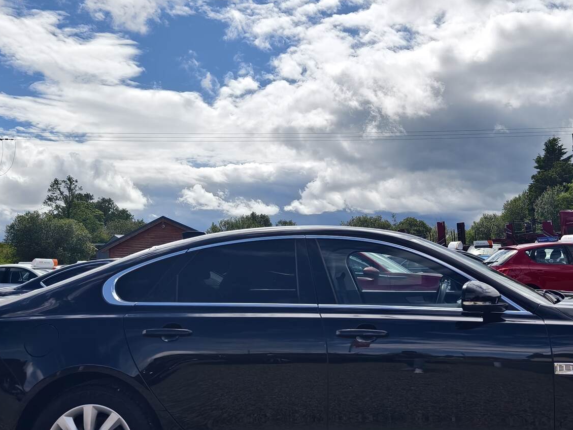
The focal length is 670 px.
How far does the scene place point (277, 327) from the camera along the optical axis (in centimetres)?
361

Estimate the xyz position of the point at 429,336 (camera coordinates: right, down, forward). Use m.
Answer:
(0.74, 0.63, 3.44)

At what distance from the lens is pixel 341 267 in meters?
3.78

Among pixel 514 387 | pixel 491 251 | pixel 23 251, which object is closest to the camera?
pixel 514 387

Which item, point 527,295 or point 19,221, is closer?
point 527,295

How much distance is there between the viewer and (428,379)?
3.41 metres

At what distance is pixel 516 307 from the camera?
3.48 meters

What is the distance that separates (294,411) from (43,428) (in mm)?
1330

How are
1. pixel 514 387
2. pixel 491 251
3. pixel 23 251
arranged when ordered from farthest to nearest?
pixel 23 251
pixel 491 251
pixel 514 387

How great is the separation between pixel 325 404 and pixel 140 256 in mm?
1407

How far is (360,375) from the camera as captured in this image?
3480mm

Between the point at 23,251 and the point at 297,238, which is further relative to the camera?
the point at 23,251

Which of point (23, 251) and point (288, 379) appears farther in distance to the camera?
point (23, 251)

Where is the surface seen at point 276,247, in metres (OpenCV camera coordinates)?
(-0.05, 0.19, 3.89)

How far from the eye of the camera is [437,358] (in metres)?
3.41

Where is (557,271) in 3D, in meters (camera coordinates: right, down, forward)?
(5.32, 1.13, 12.69)

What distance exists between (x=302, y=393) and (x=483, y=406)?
929 millimetres

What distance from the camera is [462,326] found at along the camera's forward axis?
135 inches

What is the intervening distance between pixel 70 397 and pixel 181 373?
61cm

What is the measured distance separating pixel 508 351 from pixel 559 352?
261 mm

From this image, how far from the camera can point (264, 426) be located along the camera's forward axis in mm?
3602

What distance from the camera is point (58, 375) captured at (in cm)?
378

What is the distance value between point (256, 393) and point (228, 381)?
0.16 m
